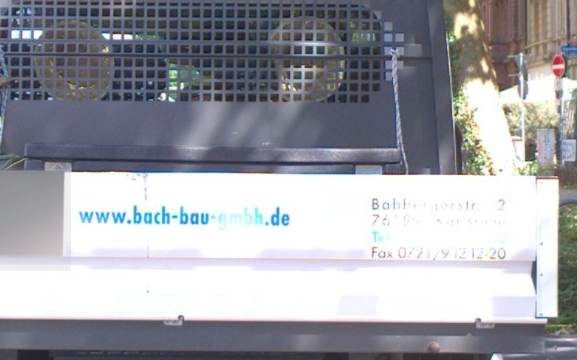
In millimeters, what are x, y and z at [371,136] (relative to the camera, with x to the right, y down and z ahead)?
(301, -158, 9221)

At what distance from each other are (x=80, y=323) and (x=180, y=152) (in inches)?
96.7

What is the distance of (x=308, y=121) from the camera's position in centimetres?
922

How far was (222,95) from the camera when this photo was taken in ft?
30.1

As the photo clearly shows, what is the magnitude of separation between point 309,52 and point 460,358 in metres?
2.57

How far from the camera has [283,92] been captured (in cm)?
928

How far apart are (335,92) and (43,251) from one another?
2.68 metres

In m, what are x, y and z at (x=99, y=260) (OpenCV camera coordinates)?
(-0.51, 0.21, 6.81)

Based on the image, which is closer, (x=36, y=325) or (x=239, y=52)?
(x=36, y=325)

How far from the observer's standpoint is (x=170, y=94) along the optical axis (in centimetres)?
912

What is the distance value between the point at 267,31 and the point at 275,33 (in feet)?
0.64

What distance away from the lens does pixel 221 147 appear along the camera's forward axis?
9.21 meters

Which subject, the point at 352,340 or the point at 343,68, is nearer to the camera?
the point at 352,340

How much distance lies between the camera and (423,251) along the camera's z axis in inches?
268

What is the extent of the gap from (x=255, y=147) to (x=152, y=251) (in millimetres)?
2420

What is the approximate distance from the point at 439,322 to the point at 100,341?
913 millimetres

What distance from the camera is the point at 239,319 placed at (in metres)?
6.80

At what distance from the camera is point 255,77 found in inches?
362

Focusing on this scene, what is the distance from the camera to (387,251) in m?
6.84

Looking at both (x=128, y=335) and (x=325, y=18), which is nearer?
(x=128, y=335)

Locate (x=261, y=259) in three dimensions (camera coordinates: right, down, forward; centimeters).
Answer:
(-7, 21, 682)
